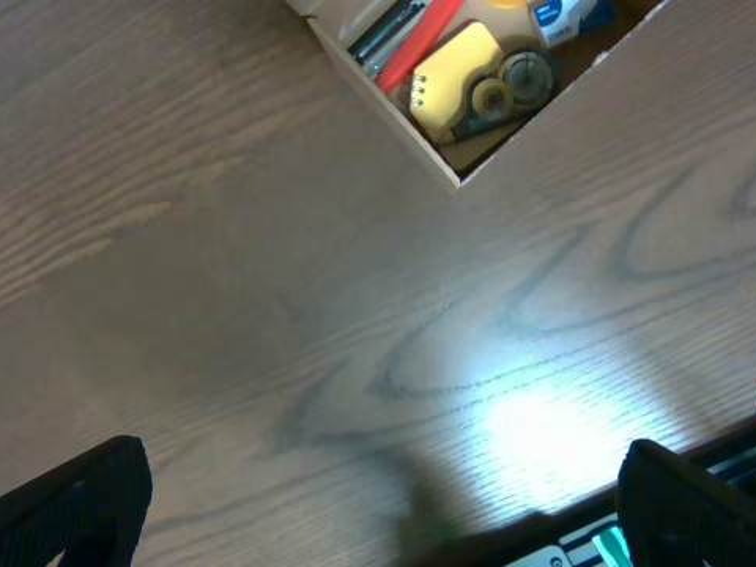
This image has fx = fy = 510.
* **claw tip to the yellow notepad distance:** 13.7 inches
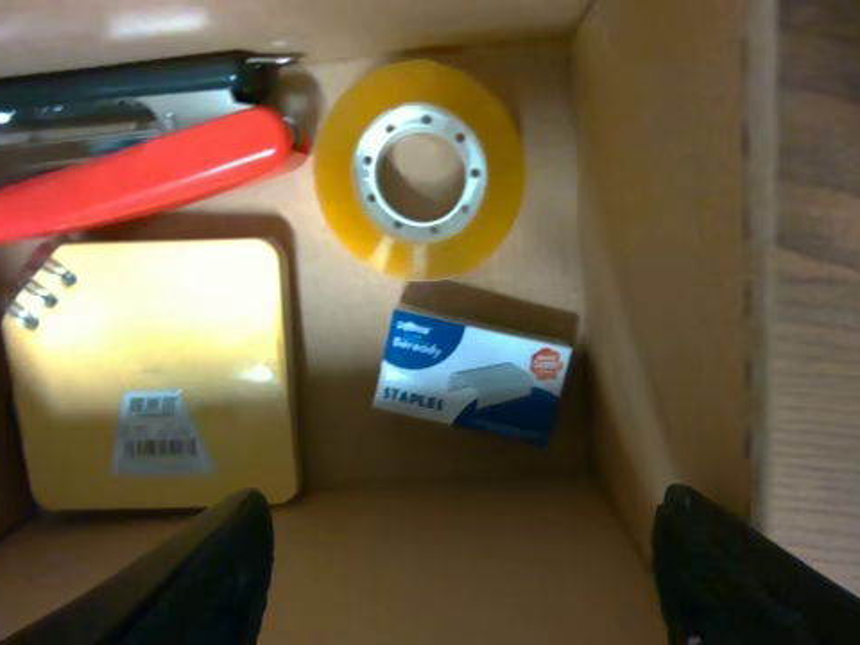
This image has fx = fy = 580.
* **claw tip to the box at (472, 377) distance:** 2.9 inches
